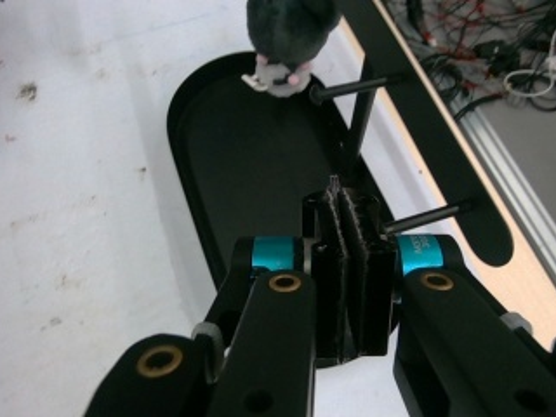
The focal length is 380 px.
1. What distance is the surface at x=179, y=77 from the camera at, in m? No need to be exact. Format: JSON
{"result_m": 0.40}
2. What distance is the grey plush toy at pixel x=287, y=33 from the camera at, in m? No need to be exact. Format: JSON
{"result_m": 0.27}
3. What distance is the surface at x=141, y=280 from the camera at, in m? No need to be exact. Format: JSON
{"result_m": 0.32}
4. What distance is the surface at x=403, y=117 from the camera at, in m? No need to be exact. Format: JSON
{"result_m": 0.17}
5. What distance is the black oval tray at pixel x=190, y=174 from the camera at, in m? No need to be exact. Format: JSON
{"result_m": 0.36}
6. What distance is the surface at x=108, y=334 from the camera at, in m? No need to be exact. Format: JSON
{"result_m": 0.31}
